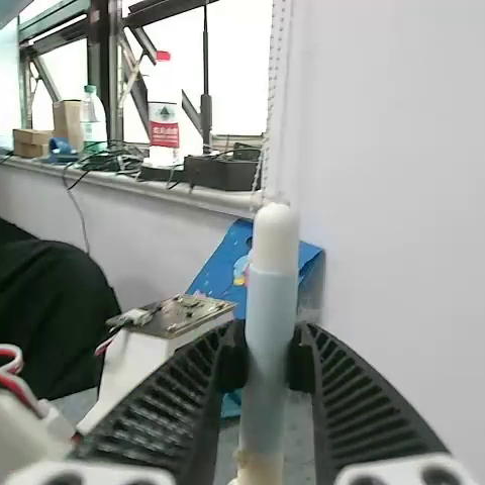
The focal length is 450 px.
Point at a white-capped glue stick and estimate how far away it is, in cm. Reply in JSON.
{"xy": [271, 318], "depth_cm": 12.1}
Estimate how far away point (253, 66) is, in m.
1.088
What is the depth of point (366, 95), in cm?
55.7
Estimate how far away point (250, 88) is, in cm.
110.3
